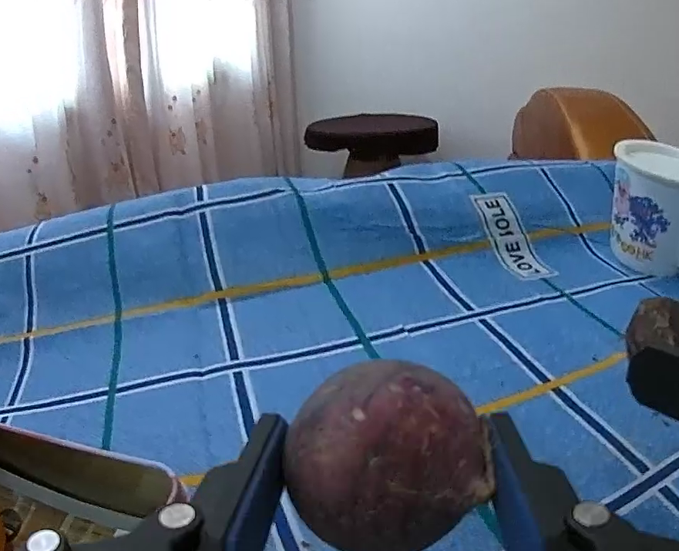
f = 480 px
Q: Checking: how far is the spot at (586, 356) from my camera right now? Spell it out.
A: two hundred forty-two millimetres
Q: Checking: how far is the spot at (657, 18) from my camera right now? Spell it out.
A: one thousand seven hundred sixty-two millimetres
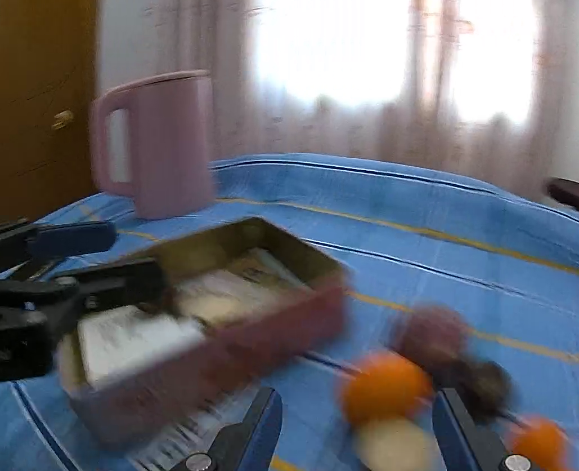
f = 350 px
Q: Checking: how far is the spot at (514, 291) from my camera right now? Spell it out.
A: two hundred seventy-three millimetres
Q: Checking: how far is the spot at (463, 78) from my camera right now? Spell it out.
A: one thousand four hundred fourteen millimetres
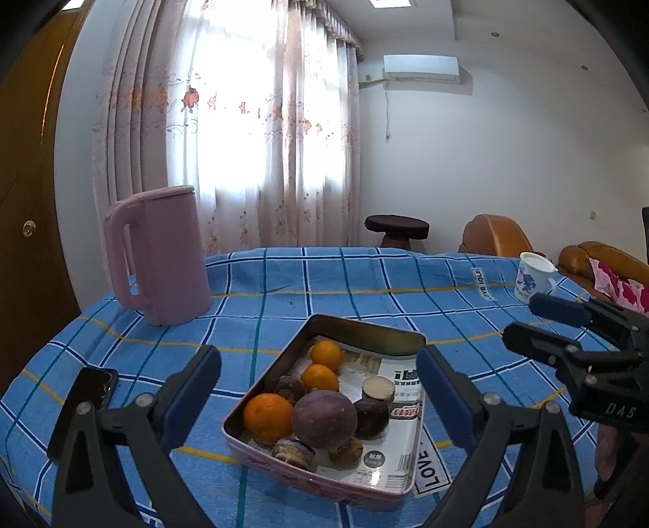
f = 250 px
Q: Checking: how far is the spot at (306, 201) from my camera right now? Spell it out.
A: one thousand seven hundred sixty millimetres
Q: Checking: how far is the spot at (293, 65) from my camera right now? Spell it out.
A: one thousand one hundred ninety millimetres
